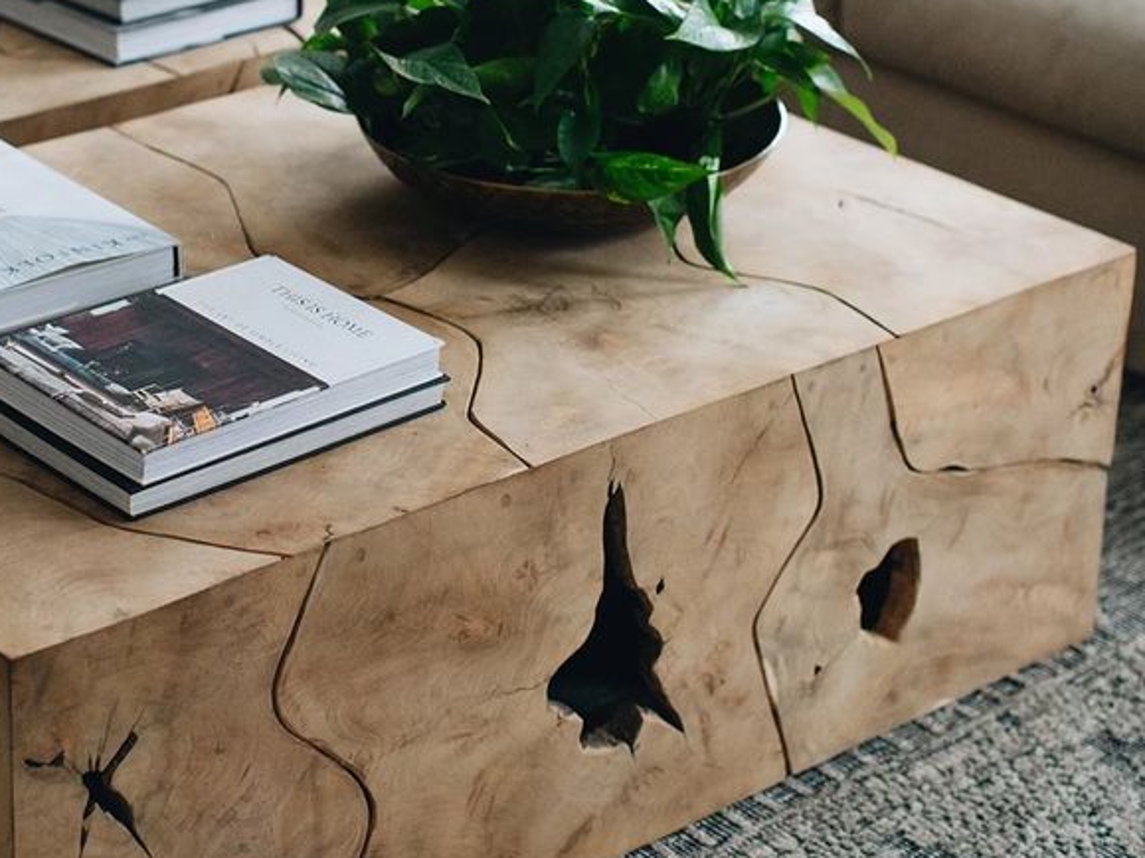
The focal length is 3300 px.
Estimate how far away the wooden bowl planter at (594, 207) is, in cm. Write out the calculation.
Opposite edges: (373, 152), (789, 117)
Real size ≈ 38.8 cm
Size in pixels = sqrt((789 - 373)^2 + (152 - 117)^2) = 417 px
Distance from the camera = focal length * real size / size in pixels = 3300 * 38.8 / 417 = 307.1 cm
